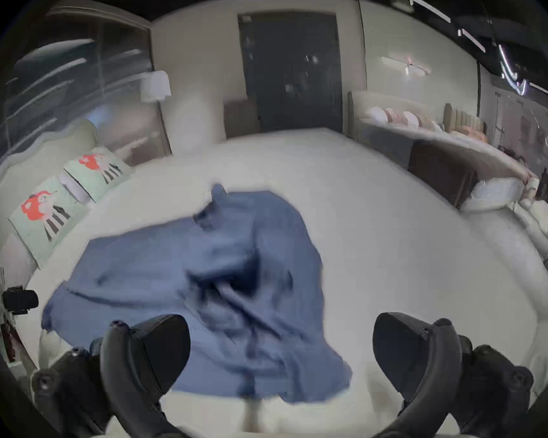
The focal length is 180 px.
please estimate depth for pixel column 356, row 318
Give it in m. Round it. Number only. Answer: 0.17
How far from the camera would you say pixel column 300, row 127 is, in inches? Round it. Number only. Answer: 102
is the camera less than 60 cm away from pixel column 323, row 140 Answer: no
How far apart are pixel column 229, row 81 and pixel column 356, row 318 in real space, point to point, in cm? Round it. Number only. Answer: 295
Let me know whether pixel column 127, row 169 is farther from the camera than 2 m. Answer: no
